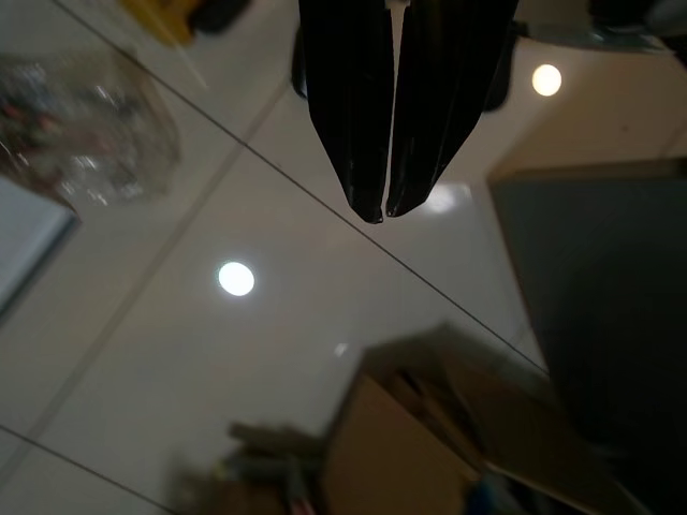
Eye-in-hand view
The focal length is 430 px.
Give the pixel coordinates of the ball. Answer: This image doesn't seem to have a ball in it.
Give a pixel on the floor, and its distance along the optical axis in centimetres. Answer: (269, 215), 69.1 centimeters
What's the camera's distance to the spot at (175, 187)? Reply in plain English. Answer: It's about 65.0 centimeters away.
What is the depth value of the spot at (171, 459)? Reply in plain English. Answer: Depth: 79.7 centimeters.
